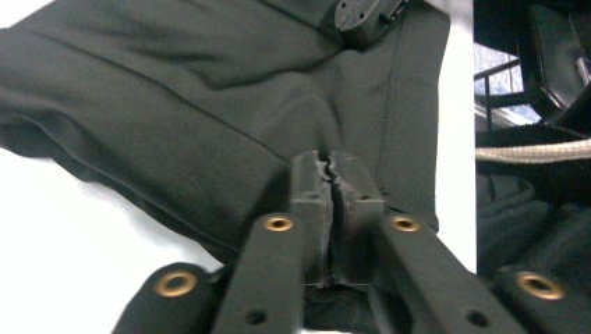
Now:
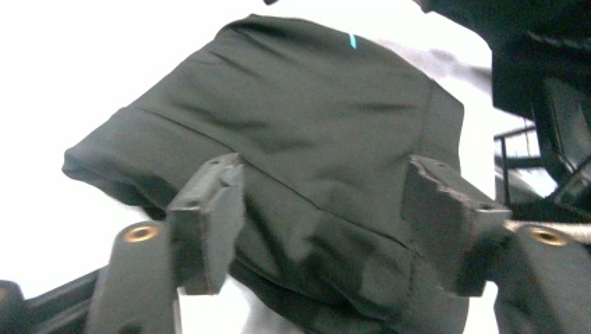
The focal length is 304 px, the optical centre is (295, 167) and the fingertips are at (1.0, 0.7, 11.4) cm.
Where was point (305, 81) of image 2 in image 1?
[256, 5]
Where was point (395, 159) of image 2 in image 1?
[366, 94]
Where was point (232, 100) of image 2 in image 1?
[164, 27]
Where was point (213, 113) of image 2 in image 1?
[140, 41]
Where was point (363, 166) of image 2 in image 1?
[331, 103]
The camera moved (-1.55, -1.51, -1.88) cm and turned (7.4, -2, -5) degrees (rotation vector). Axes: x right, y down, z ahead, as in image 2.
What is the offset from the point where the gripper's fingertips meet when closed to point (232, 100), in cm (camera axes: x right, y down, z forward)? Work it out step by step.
Same point in image 1: (164, 27)
Lens distortion: small
With the camera's turn undone = (164, 27) rotated by (-7.4, 2, 5) degrees = (193, 64)
Shift in x = 193 - 232 = -39 px
Pixels from centre = 193 - 295 = -102 px
Depth = (focal length × move right - pixels from centre × move ahead) / shift = (304 × (-1.55) - (-102) × (-1.88)) / (-39) = (-471.2 - 191.76) / (-39) = -662.96 / (-39) = 17.0 cm
Right of the camera = (x - centre x) × depth / focal length = (232 - 295) × 17.0 / 304 = -3.5 cm
Down from the camera = (y - centre y) × depth / focal length = (100 - 167) × 17.0 / 304 = -3.7 cm
Offset = (right, down, depth) - fingertips = (-3.5, -3.7, 17.0) - (1.0, 0.7, 11.4) = (-4.5, -4.4, 5.6) cm
Between the fingers? no
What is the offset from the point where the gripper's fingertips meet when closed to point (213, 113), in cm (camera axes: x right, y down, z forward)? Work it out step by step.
Same point in image 1: (140, 41)
Lens distortion: small
With the camera's turn undone = (140, 41) rotated by (-7.4, 2, 5) degrees = (169, 75)
Shift in x = 169 - 213 = -44 px
Pixels from centre = 169 - 295 = -126 px
Depth = (focal length × move right - pixels from centre × move ahead) / shift = (304 × (-1.55) - (-126) × (-1.88)) / (-44) = (-471.2 - 236.88) / (-44) = -708.08 / (-44) = 16.1 cm
Right of the camera = (x - centre x) × depth / focal length = (213 - 295) × 16.1 / 304 = -4.3 cm
Down from the camera = (y - centre y) × depth / focal length = (113 - 167) × 16.1 / 304 = -2.9 cm
Offset = (right, down, depth) - fingertips = (-4.3, -2.9, 16.1) - (1.0, 0.7, 11.4) = (-5.3, -3.6, 4.7) cm
Between the fingers? no
